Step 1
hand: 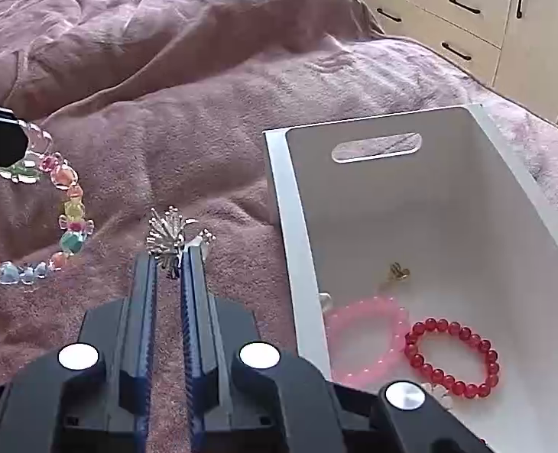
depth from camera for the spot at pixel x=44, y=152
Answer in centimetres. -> approximately 16.4 centimeters
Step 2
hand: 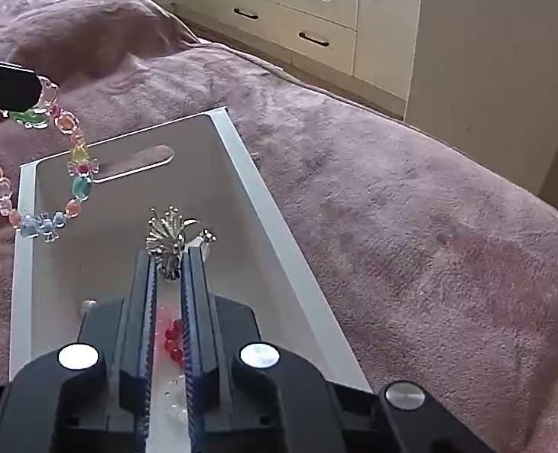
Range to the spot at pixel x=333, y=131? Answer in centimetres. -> approximately 51.0 centimeters
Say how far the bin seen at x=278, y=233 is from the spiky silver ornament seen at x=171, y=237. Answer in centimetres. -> approximately 15.8 centimeters
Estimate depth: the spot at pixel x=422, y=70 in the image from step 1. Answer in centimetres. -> approximately 57.1 centimeters
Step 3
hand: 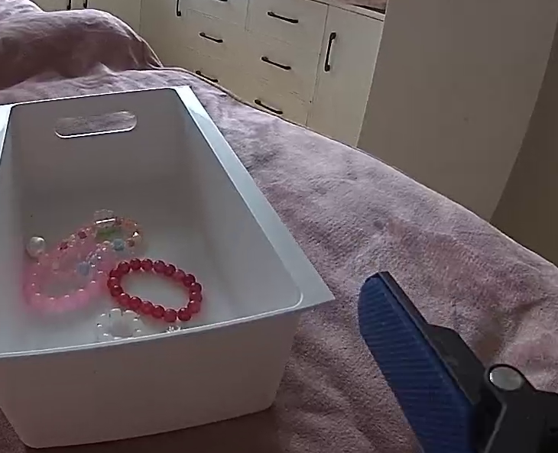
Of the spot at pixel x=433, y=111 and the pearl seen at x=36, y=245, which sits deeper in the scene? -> the spot at pixel x=433, y=111
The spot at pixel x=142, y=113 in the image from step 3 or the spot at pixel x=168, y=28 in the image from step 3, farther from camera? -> the spot at pixel x=168, y=28 in the image from step 3
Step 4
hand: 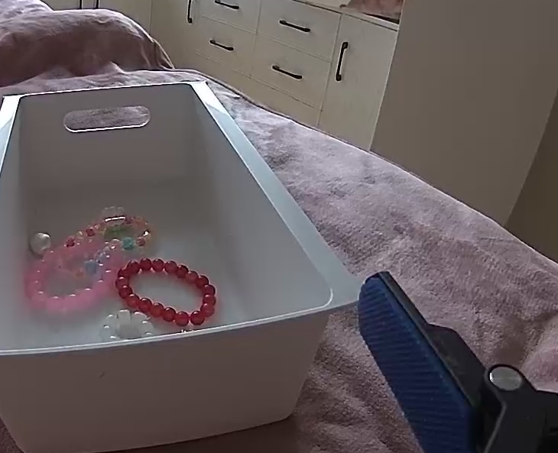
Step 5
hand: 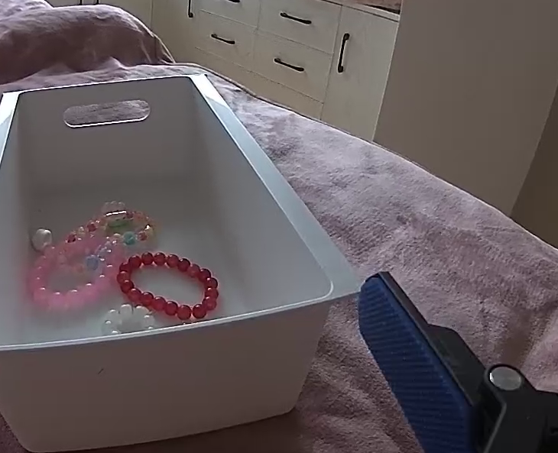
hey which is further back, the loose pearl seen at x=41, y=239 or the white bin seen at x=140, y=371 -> the loose pearl
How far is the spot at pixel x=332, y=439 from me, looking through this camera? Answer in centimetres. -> approximately 24.1 centimeters
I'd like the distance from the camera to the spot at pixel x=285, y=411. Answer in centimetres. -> approximately 25.3 centimeters
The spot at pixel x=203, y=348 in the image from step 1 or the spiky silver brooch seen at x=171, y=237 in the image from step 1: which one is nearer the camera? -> the spot at pixel x=203, y=348 in the image from step 1
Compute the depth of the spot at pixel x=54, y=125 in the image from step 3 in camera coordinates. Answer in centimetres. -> approximately 39.4 centimeters
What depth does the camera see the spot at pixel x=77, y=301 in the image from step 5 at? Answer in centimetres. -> approximately 30.1 centimeters
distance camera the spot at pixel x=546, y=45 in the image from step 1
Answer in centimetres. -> approximately 117.7 centimeters
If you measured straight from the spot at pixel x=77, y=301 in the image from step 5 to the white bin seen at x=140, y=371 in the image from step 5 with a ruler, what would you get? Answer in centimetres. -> approximately 14.3 centimeters
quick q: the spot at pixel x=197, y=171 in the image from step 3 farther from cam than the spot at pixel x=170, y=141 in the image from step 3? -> no
